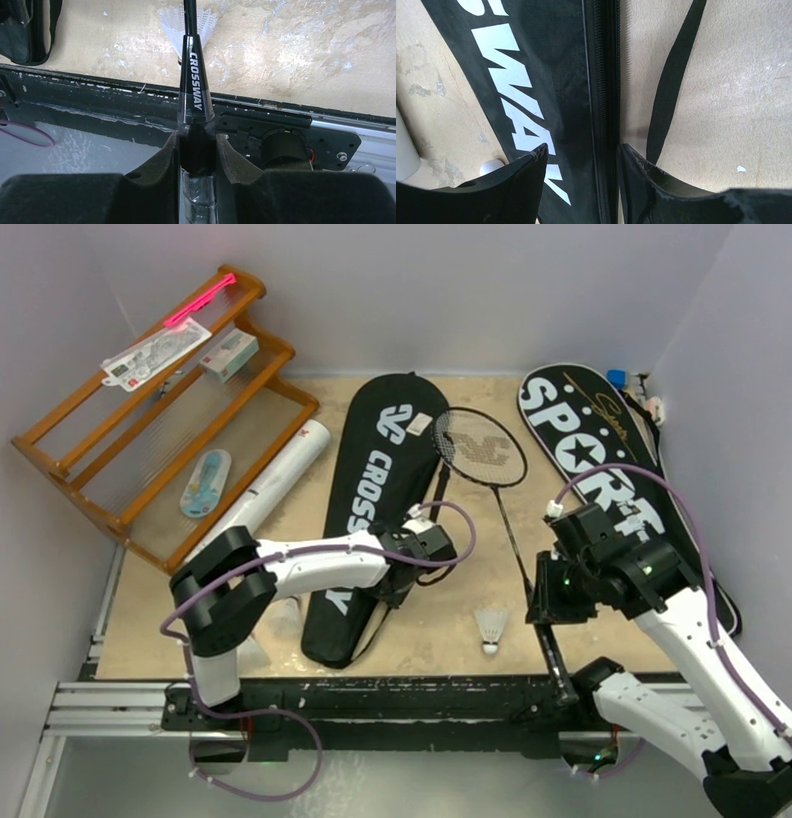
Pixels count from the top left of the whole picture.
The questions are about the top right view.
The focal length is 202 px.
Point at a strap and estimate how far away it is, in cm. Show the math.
Position in the image: (671, 84)
Opposite edges: (660, 76), (681, 82)
Apparent size = sqrt((681 - 660)^2 + (82 - 76)^2) = 22 px
Actual size: about 1.4 cm
Distance from the camera = focal length * actual size / apparent size = 202 * 1.4 / 22 = 12.9 cm
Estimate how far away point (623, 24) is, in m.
0.126
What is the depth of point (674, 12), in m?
0.114
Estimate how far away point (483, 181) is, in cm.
7.8
